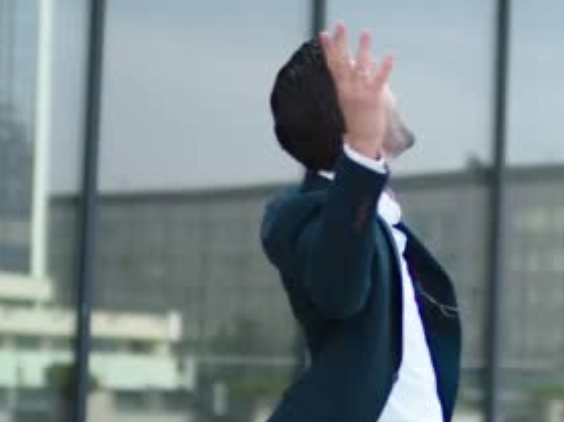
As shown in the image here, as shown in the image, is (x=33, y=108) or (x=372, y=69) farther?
(x=33, y=108)

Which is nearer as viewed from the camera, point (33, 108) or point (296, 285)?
point (296, 285)

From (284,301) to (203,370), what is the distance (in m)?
0.53

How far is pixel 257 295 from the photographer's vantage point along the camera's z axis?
23.7 feet

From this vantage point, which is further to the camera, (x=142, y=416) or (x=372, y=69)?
(x=142, y=416)

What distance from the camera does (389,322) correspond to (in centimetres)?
246

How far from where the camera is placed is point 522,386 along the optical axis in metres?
8.11

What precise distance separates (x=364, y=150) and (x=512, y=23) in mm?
5995

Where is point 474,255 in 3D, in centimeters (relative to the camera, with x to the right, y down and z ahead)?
(97, 22, 797)

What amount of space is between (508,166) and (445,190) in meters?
0.41

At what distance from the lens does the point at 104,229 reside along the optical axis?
6721 millimetres

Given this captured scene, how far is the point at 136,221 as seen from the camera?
681cm

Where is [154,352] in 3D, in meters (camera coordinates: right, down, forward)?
(-0.55, 0.61, 6.87)

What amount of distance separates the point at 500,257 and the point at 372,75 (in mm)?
5797

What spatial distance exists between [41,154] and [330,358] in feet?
14.1

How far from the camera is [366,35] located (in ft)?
7.39

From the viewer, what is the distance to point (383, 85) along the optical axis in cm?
231

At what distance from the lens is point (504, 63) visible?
8049 millimetres

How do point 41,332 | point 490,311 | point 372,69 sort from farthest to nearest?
1. point 490,311
2. point 41,332
3. point 372,69

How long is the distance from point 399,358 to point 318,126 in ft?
1.28

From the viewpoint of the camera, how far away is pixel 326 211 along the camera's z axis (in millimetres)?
2290

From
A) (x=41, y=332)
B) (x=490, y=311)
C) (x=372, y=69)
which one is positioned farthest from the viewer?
(x=490, y=311)

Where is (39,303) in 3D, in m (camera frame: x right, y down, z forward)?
(-0.99, 0.38, 6.55)
